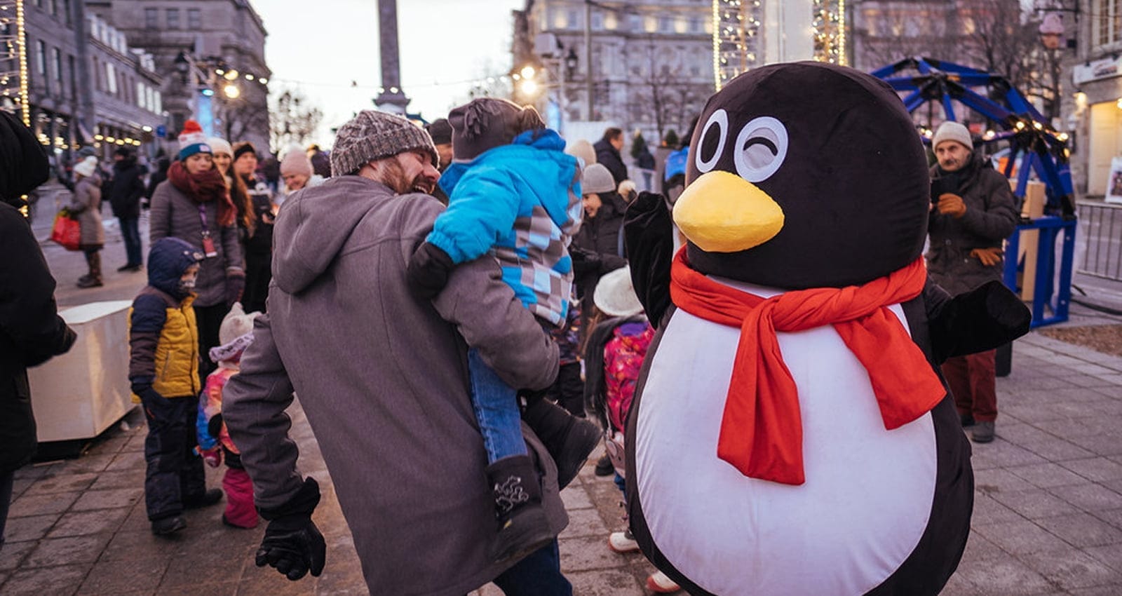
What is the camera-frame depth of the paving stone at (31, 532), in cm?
443.8
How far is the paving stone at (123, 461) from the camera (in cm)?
544.9
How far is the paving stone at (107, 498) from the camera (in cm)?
480.9
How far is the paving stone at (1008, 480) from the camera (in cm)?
458.6
